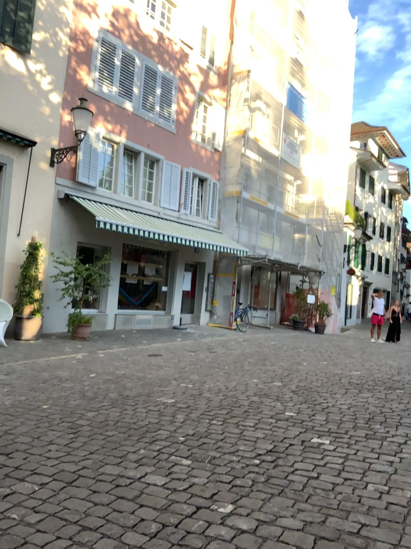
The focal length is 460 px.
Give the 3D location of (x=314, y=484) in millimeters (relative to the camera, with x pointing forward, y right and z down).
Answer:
(2875, 692, 1357)

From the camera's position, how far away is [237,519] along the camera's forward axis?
7.94 ft

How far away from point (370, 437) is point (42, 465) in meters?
2.61

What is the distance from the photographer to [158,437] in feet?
12.3

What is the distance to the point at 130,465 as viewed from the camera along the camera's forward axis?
125 inches

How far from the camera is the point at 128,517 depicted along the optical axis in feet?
8.07

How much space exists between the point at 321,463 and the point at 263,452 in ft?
1.42

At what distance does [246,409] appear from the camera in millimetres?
4570

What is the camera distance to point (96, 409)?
4.45m

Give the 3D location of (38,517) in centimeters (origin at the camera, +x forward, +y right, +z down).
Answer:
(248, -90, 134)

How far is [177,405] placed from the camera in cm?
466

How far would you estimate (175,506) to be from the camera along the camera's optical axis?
258 centimetres

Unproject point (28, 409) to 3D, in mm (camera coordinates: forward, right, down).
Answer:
(4383, -1696, 1351)

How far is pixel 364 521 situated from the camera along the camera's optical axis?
2393mm
